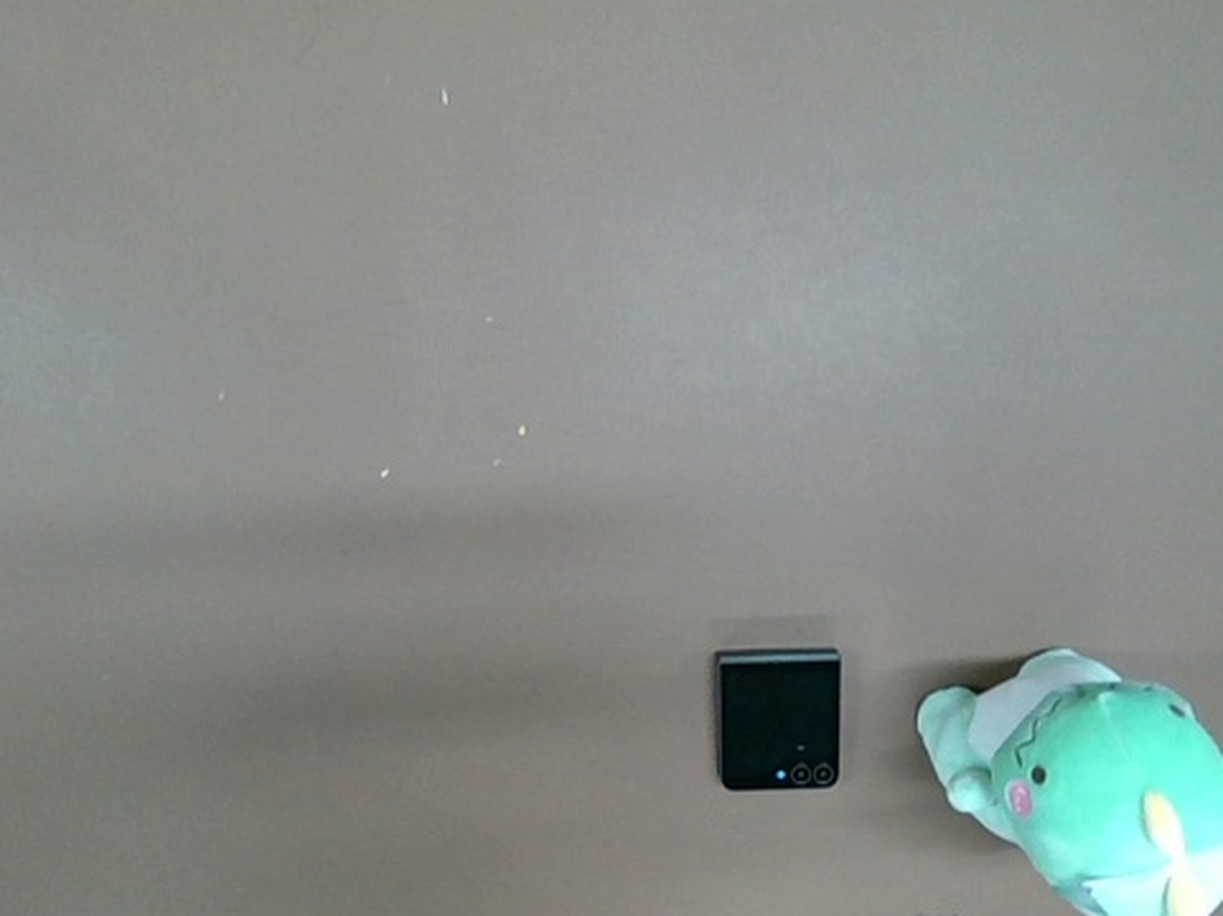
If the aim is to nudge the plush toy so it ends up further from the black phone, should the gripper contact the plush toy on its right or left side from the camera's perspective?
left
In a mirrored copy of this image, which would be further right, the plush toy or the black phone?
the black phone
